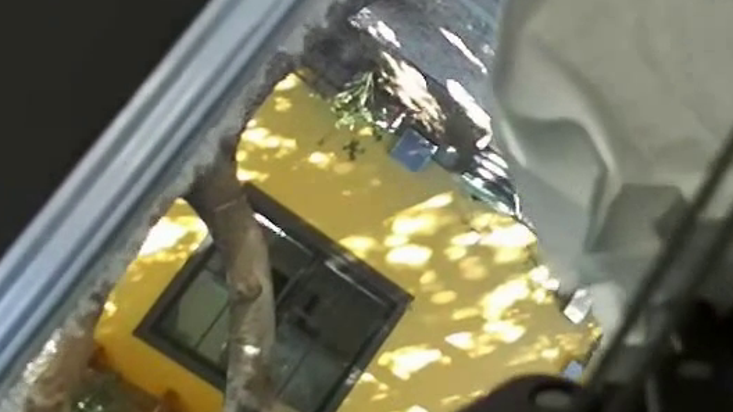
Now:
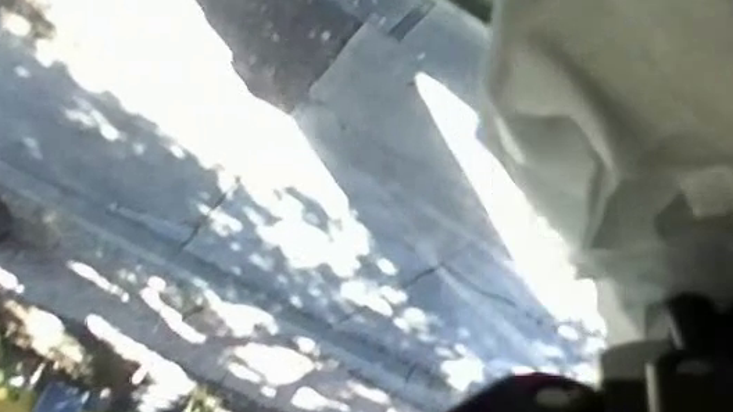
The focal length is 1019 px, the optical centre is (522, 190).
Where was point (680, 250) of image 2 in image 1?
moved
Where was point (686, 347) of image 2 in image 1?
on the gripper
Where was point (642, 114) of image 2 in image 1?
moved
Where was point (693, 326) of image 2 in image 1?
on the gripper
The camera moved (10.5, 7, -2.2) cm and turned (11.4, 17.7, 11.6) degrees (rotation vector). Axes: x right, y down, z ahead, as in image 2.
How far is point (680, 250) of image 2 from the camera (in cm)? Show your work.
In image 1: it moved, so can't triangulate
Estimated depth: about 15.0 cm
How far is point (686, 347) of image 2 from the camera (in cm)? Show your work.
In image 1: it moves with the camera, so can't triangulate
Estimated depth: about 13.7 cm
